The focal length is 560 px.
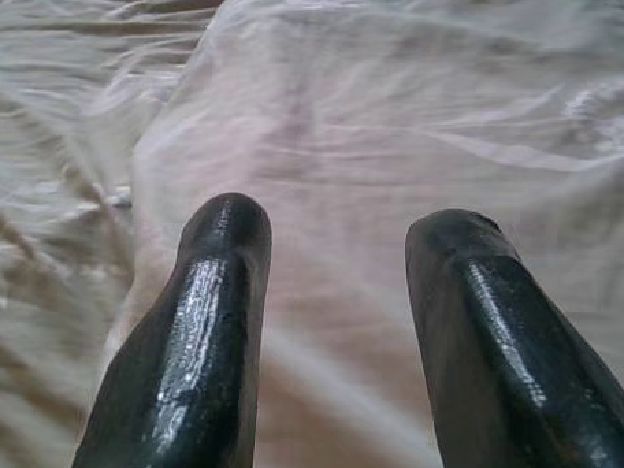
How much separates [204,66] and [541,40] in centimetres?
23.0

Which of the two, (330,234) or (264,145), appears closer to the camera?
(330,234)

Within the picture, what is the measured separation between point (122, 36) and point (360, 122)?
35.5cm

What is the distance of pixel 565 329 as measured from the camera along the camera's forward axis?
67 mm

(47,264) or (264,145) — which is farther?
(47,264)

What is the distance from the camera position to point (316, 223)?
0.835ft

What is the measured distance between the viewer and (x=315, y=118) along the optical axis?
1.027 feet

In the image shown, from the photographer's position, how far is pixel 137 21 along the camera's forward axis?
1.866 feet

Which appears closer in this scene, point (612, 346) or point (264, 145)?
point (612, 346)

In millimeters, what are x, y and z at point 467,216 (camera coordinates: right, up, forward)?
(27, 3, 96)

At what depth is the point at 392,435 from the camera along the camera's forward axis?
0.188 m

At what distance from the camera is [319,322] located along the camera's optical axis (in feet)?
0.710

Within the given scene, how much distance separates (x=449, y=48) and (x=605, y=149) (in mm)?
124

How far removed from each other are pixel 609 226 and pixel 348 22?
225 mm

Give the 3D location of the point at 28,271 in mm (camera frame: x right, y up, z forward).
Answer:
(-174, -23, 332)

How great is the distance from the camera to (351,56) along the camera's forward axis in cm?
35.8

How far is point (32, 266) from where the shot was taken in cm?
33.5
